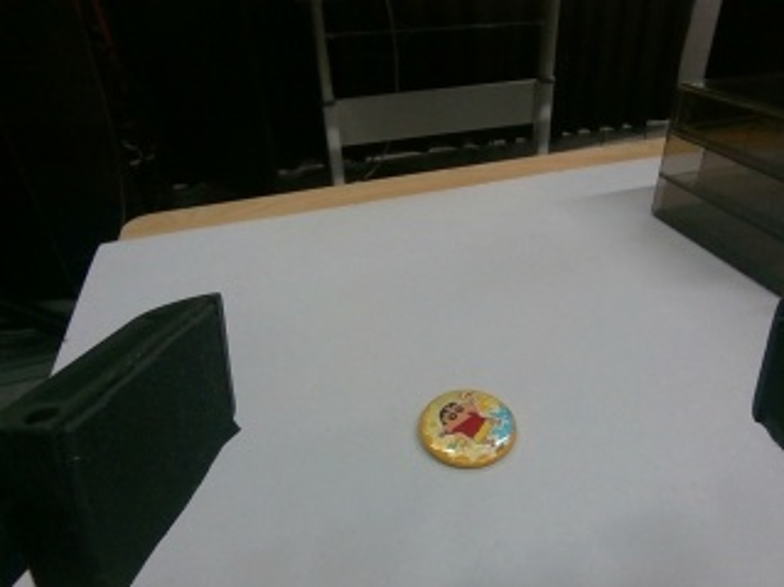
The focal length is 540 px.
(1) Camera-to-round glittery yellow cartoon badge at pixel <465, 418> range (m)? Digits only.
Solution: 0.246
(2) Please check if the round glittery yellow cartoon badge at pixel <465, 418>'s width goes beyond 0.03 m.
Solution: Yes
